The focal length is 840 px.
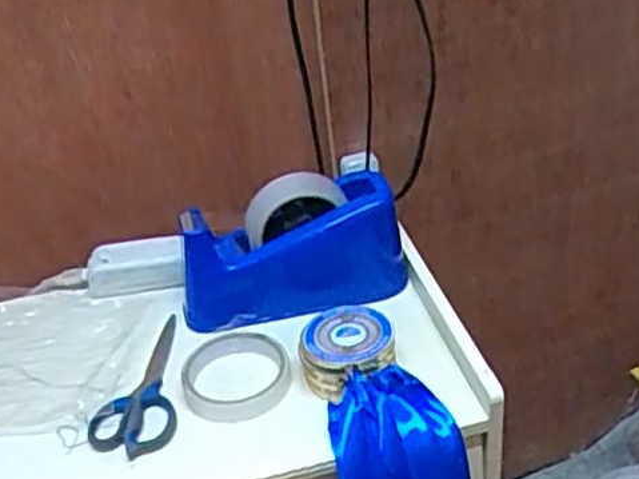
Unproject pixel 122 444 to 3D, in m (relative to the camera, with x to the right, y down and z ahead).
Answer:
(-0.157, 0.164, 0.671)

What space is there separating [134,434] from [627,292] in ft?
2.960

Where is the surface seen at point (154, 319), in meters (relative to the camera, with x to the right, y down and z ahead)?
(-0.154, 0.075, 0.783)

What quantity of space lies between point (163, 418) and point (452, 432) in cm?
23.9

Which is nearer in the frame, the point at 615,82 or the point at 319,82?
the point at 319,82

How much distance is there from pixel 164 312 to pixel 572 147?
0.661 meters

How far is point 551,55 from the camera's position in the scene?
1106 millimetres

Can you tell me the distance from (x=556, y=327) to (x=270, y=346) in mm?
698

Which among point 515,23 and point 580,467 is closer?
point 515,23

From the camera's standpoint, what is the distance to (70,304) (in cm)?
85.2

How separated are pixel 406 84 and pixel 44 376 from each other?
21.85 inches

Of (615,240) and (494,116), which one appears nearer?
(494,116)

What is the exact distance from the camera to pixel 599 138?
1182 millimetres

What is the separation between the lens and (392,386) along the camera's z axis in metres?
0.657

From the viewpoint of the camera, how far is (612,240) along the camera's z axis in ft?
4.145

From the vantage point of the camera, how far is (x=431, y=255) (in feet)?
3.899

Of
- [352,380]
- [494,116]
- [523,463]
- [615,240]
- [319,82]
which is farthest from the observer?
[523,463]

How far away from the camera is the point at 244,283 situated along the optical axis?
0.794 m

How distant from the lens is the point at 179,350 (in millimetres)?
760

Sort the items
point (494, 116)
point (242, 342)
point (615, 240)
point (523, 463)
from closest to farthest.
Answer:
point (242, 342)
point (494, 116)
point (615, 240)
point (523, 463)

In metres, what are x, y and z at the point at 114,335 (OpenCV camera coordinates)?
(-0.190, 0.089, 0.777)

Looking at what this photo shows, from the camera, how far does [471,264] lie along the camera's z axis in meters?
1.224

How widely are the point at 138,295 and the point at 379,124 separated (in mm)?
385
